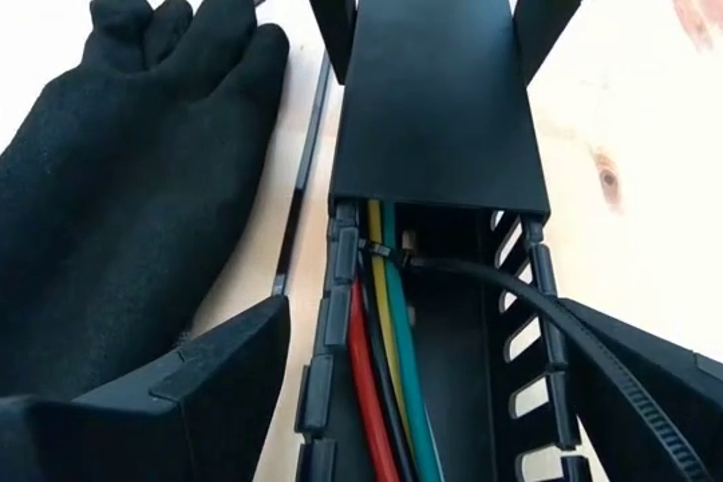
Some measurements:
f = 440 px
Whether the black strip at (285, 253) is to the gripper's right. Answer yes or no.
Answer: No
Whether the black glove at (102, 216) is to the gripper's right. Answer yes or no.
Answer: No
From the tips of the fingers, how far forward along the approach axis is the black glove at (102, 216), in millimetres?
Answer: 25
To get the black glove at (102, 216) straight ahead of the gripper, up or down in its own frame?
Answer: up
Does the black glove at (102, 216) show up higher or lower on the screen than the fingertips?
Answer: Higher
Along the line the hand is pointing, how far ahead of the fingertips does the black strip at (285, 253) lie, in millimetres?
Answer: 34
